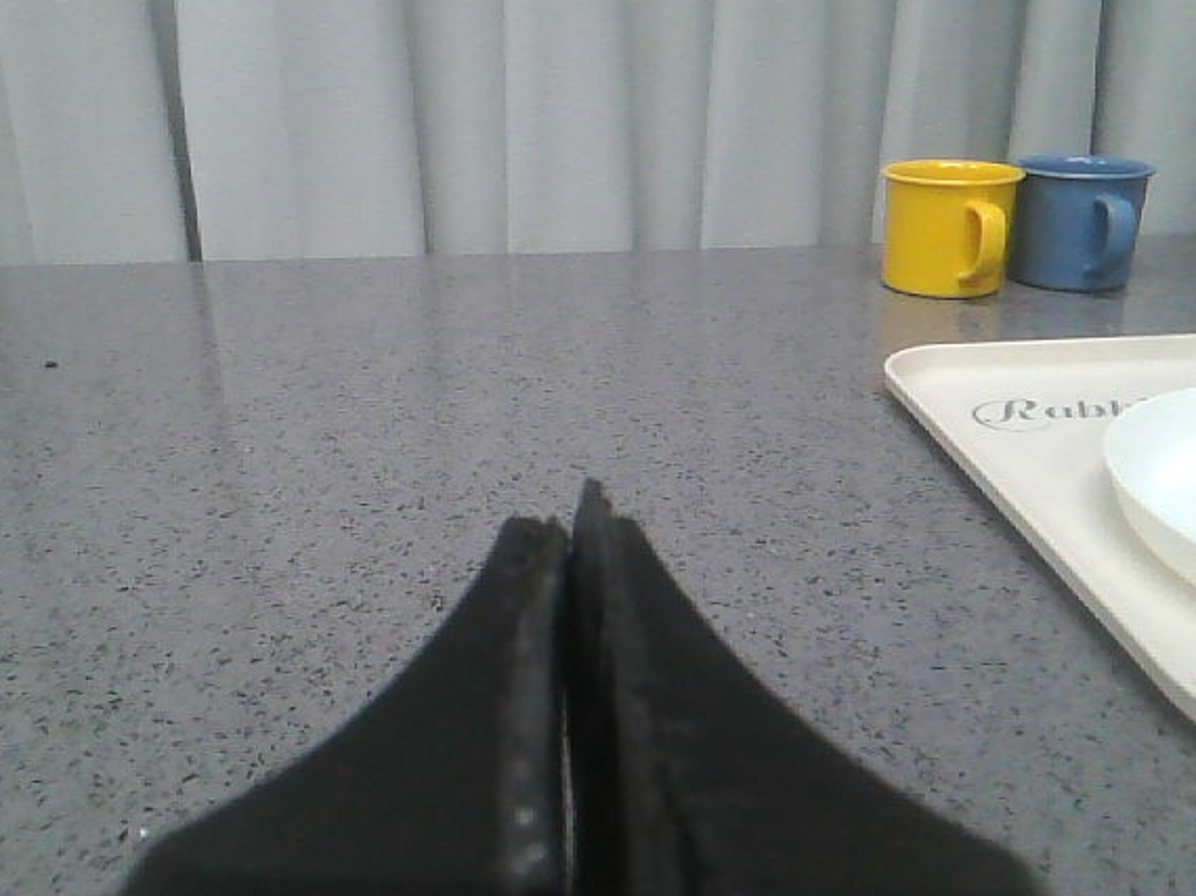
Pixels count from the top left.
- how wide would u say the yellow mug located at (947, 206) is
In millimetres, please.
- 67 mm
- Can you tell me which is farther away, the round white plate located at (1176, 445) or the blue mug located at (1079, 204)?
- The blue mug
